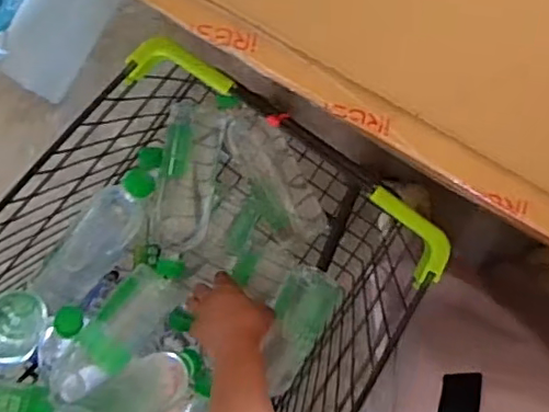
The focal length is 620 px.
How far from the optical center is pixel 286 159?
2.405 feet

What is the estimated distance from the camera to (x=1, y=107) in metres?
1.281

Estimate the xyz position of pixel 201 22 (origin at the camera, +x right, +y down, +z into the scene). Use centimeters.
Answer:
(-5.2, -13.3, 43.8)

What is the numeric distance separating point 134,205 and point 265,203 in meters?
0.156

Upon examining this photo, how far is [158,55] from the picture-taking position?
19.57 inches

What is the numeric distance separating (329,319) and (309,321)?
0.98 inches

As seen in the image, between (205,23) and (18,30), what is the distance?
2.821 ft

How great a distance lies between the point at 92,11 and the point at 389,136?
91.9cm

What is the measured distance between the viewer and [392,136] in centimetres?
43.4

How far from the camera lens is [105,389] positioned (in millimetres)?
694

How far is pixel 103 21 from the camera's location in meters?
1.193

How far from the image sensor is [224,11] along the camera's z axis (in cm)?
43.3

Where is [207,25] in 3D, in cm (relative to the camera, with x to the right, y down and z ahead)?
(-4.8, -13.1, 43.8)

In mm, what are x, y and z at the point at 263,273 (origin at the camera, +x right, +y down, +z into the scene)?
(-13, 80, 794)

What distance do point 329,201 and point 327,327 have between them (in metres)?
0.153

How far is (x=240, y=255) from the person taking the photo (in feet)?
2.543

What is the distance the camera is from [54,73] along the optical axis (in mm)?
1217

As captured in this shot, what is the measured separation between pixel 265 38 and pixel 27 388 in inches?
24.15

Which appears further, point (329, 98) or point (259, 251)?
point (259, 251)
